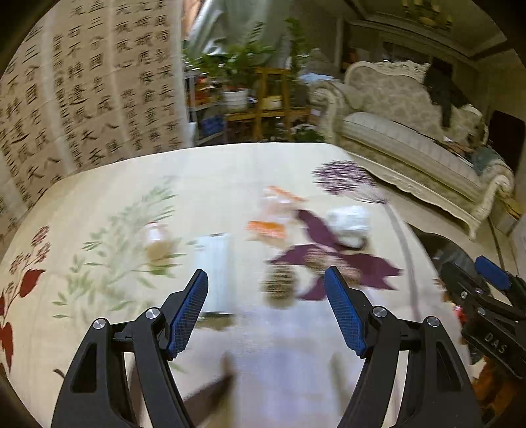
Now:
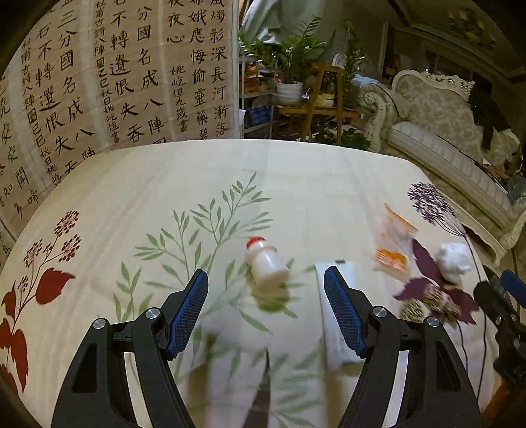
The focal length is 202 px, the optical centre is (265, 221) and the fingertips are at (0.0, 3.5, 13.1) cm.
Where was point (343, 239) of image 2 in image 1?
[228, 218]
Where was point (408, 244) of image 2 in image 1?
[290, 214]
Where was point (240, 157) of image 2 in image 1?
[163, 167]
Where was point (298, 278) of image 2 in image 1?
[181, 250]
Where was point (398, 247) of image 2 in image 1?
[273, 217]
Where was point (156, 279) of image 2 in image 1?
[94, 261]
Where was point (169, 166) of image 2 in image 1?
[111, 182]
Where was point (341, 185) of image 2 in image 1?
[244, 175]
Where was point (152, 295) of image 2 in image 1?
[89, 271]
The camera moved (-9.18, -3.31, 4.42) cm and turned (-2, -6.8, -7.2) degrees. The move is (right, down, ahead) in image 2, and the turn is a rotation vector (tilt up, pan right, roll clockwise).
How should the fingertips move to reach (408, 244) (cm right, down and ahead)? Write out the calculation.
Match in image 1: (290, 214)
Lens distortion: too large to triangulate
Depth: about 16.7 cm
Right of the camera: about 14.6 cm
Down from the camera: about 2.4 cm
From the fingertips = (right, down, depth) - fingertips = (14.6, 2.4, 16.7) - (0.0, 3.5, 13.1) = (14.6, -1.1, 3.6) cm
Between the fingers? no
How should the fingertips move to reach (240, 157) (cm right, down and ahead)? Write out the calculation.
Match in image 1: (163, 167)
Lens distortion: too large to triangulate
Depth: about 29.1 cm
Right of the camera: about -3.8 cm
Down from the camera: about -9.5 cm
From the fingertips = (right, down, depth) - fingertips = (-3.8, -9.5, 29.1) - (0.0, 3.5, 13.1) = (-3.8, -13.0, 16.0) cm
Between the fingers? no
